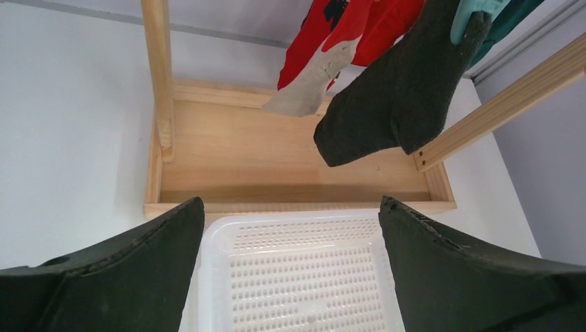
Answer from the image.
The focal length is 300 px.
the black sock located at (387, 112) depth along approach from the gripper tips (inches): 4.5
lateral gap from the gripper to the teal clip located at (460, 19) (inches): 3.8 to the right
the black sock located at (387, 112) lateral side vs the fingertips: right
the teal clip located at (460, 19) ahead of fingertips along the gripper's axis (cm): 9.2
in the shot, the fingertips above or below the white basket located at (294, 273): above
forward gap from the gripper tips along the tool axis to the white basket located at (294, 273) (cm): 9.5
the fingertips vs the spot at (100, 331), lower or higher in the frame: higher
